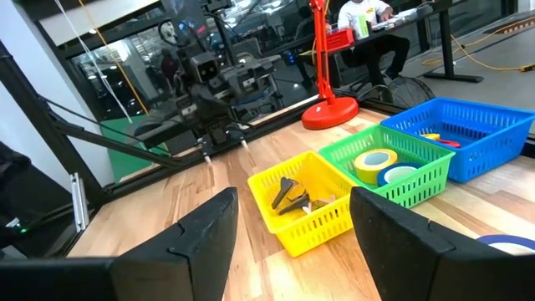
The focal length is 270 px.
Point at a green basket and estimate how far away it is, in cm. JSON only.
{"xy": [422, 184], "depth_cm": 30.8}
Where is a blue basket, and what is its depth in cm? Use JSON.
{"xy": [463, 128], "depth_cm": 40.7}
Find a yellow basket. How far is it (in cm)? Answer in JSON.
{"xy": [302, 230], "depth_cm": 30.3}
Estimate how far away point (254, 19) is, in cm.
323.2
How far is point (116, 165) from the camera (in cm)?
323.9
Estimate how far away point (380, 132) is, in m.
0.433
